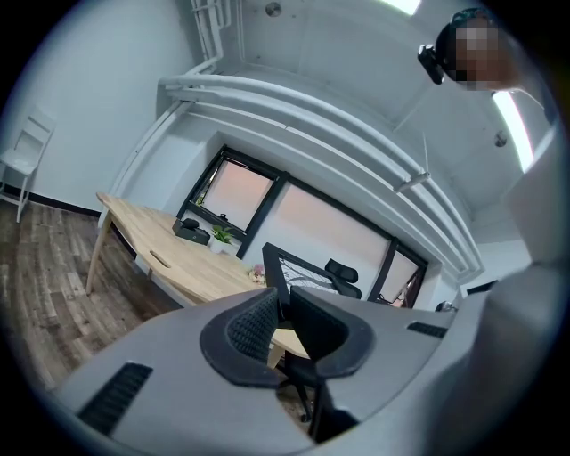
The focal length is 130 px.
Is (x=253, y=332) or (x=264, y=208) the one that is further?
(x=264, y=208)

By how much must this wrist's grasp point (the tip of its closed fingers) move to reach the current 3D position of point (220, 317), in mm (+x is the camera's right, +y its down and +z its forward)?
(-42, -3, -49)

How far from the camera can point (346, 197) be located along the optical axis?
4.453 feet

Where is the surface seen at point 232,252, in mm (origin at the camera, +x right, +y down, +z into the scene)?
(-559, 307, 1422)

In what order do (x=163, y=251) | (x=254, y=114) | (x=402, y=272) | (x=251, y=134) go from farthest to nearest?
(x=402, y=272) > (x=251, y=134) > (x=254, y=114) > (x=163, y=251)

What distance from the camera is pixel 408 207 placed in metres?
1.17

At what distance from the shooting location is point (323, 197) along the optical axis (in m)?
1.54

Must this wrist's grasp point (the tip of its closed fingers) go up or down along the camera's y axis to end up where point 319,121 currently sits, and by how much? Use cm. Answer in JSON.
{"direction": "up", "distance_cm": 90.8}

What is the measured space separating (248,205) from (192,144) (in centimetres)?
98.6

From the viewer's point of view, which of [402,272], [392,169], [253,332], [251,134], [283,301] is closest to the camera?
[253,332]

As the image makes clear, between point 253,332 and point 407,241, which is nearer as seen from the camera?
point 253,332

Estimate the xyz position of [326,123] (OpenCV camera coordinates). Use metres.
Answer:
(0.354, -0.835, 0.920)

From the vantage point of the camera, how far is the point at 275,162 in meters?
1.43

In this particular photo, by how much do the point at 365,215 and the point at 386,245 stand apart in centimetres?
57.1

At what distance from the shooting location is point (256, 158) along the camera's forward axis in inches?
60.30

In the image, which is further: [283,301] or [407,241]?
[407,241]

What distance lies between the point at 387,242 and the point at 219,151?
253.0cm

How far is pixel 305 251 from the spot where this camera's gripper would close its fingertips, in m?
1.42

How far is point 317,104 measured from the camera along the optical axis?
30.11 inches

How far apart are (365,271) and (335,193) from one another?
104.5 centimetres

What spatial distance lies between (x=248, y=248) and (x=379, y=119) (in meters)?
2.44

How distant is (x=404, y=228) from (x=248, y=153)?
2.06 m

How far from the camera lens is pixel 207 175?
1.48 metres

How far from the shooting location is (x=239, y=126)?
4.289 ft

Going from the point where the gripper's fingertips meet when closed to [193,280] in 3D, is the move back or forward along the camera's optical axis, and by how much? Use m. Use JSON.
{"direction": "forward", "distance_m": 0.320}

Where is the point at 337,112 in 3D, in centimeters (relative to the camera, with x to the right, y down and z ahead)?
(38.8, -81.1, 76.2)

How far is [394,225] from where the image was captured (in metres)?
1.28
